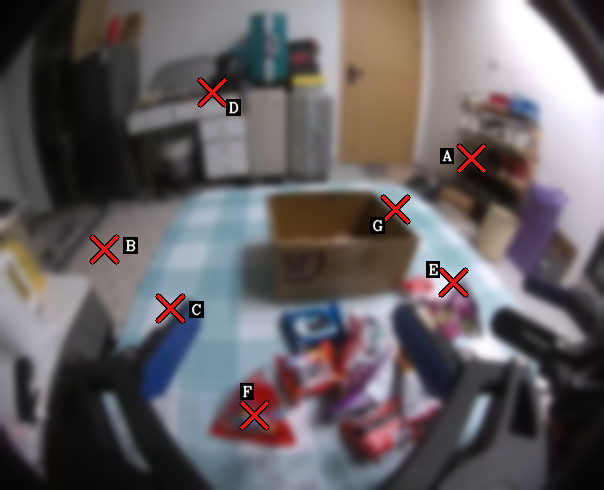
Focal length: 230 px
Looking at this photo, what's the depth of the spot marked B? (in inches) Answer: approximately 43.7 in
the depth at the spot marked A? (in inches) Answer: approximately 50.9 in
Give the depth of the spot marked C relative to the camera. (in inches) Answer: approximately 12.3 in
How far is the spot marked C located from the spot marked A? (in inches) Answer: approximately 75.7 in
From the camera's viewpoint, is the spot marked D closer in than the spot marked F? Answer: nope
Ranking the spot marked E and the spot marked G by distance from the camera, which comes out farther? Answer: the spot marked G
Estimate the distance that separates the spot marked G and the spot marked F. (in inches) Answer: approximately 22.2 in
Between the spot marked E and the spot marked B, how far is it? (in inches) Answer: approximately 66.6 in
